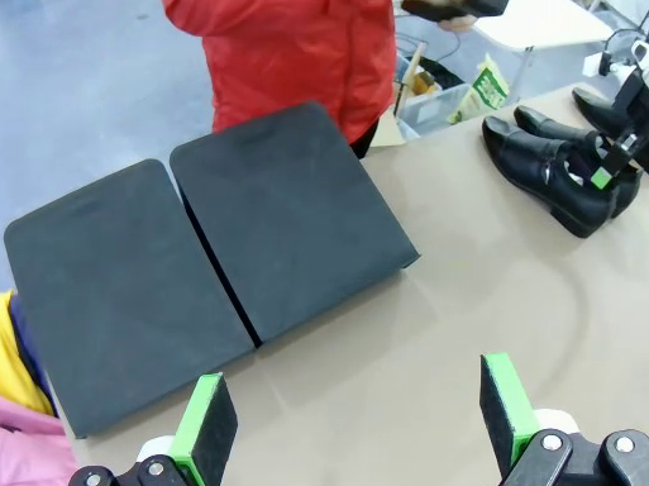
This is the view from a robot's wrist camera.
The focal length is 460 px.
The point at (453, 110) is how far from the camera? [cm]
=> 209.6 cm
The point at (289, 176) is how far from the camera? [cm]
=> 54.0 cm
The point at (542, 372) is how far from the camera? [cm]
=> 52.5 cm
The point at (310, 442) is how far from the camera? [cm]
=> 46.4 cm
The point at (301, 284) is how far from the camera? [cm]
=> 49.5 cm
